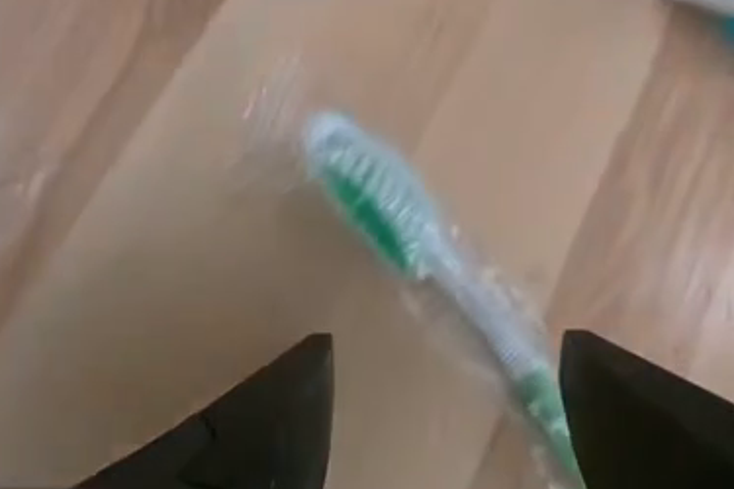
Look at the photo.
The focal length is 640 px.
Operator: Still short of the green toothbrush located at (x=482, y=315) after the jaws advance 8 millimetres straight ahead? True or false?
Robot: true
